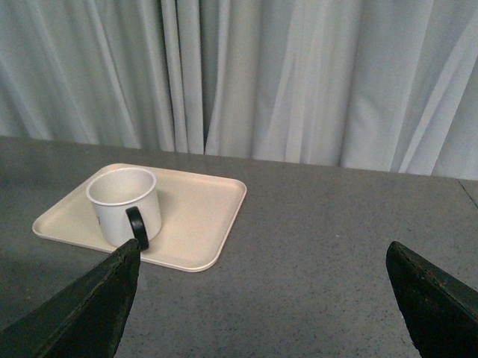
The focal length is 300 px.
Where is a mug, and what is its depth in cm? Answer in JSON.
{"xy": [122, 194], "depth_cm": 46.2}
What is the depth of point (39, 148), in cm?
73.6
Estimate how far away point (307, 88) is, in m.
0.542
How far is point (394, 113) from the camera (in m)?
0.521
